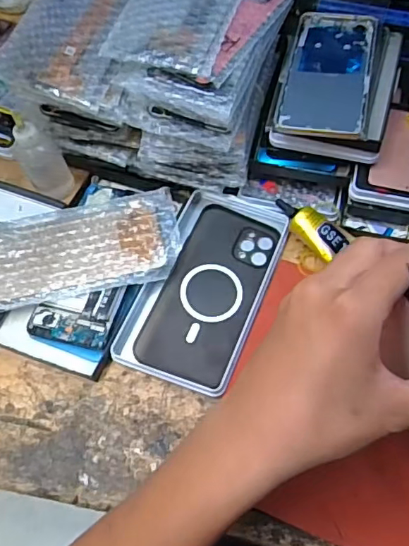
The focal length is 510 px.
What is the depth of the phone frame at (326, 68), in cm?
46.5
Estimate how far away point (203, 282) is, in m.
0.448
